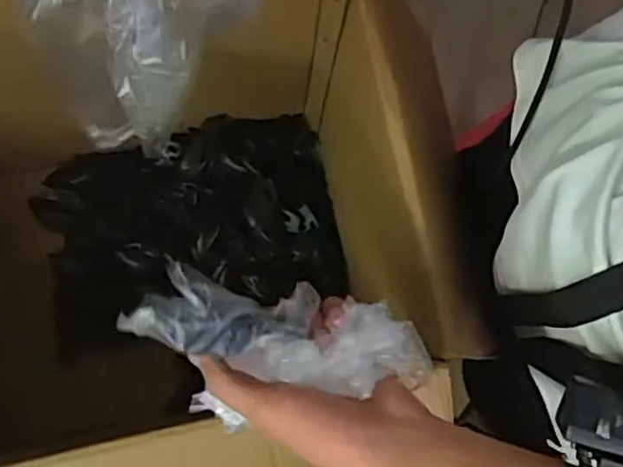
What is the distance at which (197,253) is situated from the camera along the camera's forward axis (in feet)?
2.832

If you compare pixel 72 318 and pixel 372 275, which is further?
pixel 72 318

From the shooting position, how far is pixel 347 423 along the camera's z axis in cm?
37.0

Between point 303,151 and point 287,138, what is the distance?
2.8cm

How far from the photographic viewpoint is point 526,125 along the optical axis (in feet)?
1.673

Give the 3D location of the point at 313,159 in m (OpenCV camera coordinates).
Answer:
(0.002, -0.099, 0.917)

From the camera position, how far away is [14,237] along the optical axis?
856 mm

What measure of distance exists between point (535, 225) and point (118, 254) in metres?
0.588

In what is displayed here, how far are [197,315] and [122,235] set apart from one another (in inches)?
21.79

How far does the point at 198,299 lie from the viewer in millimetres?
352

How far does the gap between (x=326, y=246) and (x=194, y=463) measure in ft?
1.355

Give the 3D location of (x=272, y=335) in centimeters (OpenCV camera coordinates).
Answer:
(-2.2, 5.8, 38.5)

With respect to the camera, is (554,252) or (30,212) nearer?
(554,252)

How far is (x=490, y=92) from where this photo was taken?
179.9 cm

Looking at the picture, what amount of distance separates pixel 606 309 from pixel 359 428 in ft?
0.496

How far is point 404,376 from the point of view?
0.403 metres

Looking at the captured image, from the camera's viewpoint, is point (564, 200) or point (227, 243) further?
point (227, 243)

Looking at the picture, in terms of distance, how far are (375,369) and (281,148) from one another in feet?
1.839

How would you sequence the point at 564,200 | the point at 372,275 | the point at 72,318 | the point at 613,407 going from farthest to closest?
the point at 72,318 > the point at 372,275 > the point at 564,200 > the point at 613,407

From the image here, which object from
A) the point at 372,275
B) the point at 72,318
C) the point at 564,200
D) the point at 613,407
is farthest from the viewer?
the point at 72,318

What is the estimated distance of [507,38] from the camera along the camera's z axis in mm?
1705

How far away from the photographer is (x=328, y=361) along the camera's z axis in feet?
1.286

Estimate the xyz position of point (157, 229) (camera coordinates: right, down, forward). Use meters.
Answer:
(-0.199, -0.005, 0.870)
